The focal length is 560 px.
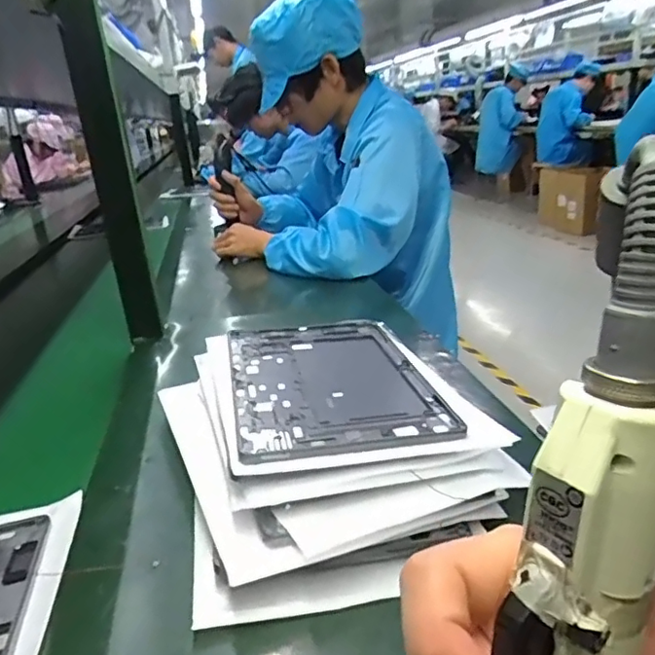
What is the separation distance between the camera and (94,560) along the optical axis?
381mm

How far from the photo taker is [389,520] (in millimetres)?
374

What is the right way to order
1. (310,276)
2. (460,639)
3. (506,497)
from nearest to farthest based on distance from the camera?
(460,639) → (506,497) → (310,276)

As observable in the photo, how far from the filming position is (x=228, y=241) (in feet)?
3.803

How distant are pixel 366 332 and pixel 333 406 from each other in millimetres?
175

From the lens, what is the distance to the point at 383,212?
0.985m

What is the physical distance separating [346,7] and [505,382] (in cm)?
140.2

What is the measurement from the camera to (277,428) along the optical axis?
0.425 meters

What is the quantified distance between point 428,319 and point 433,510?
90.1 centimetres

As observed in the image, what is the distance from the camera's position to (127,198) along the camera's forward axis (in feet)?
2.251

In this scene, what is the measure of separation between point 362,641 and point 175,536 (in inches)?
6.09

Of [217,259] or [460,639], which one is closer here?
[460,639]

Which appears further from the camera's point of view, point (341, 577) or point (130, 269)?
point (130, 269)

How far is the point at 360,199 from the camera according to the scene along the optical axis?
98.9 centimetres

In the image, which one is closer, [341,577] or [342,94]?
[341,577]

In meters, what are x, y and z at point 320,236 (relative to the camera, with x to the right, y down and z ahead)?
(-0.012, -0.164, 1.005)

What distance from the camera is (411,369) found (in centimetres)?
51.8

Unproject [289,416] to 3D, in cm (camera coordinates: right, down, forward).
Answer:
(-3.0, 7.0, 44.2)

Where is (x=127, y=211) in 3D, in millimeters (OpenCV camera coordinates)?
(-248, -143, 691)

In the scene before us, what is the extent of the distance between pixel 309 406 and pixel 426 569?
0.966 feet

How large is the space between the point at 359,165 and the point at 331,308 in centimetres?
27.3

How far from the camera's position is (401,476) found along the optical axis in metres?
0.390

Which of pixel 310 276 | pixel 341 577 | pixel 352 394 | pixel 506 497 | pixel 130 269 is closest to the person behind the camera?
pixel 341 577
